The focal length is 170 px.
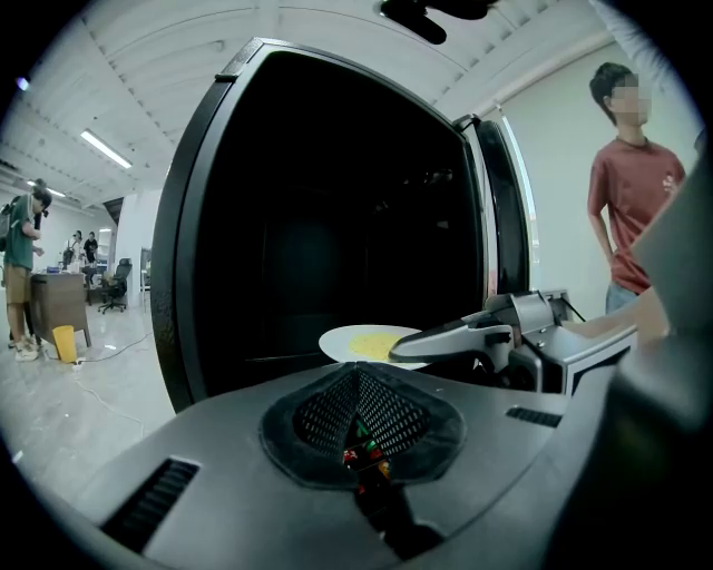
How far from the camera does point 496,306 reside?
5.25 inches

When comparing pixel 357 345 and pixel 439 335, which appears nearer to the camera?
pixel 439 335

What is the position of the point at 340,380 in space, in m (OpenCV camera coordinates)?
(-0.009, 0.055, 0.087)

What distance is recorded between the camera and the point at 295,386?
0.247ft

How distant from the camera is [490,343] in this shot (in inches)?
4.39

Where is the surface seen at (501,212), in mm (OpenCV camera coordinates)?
(212, -103, 189)

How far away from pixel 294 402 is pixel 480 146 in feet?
1.266

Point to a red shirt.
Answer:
(636, 189)

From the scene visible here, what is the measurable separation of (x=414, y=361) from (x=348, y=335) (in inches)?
3.94

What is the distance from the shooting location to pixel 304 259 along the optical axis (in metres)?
0.401

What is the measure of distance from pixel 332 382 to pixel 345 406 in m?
0.024

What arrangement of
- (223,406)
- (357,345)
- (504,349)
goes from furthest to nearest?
(357,345)
(504,349)
(223,406)

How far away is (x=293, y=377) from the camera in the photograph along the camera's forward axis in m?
0.084

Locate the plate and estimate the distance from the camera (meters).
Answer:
(367, 342), 0.200 meters

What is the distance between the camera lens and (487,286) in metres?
0.221

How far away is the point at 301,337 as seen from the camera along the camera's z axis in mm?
399

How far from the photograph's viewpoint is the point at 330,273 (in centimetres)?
42.9

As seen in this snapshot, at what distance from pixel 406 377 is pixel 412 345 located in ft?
0.206

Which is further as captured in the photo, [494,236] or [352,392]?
[494,236]
